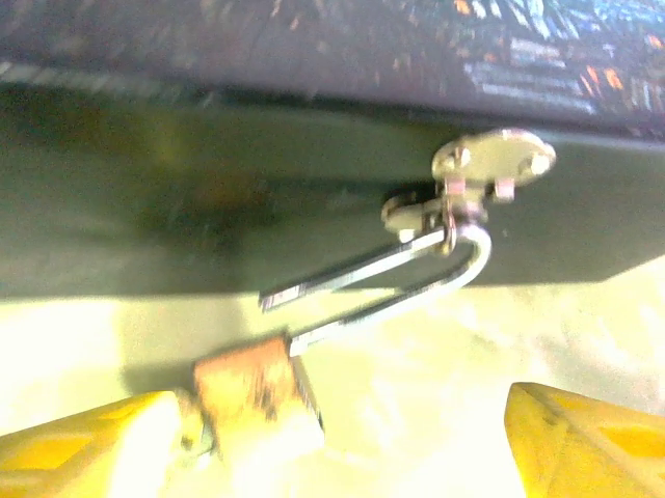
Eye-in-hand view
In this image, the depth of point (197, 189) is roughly 2.8 in.
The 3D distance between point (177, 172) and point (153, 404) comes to 1.9 in.
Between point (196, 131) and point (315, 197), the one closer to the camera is point (196, 131).
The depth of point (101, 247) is 3.4 in.
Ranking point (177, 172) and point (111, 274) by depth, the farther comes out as point (111, 274).
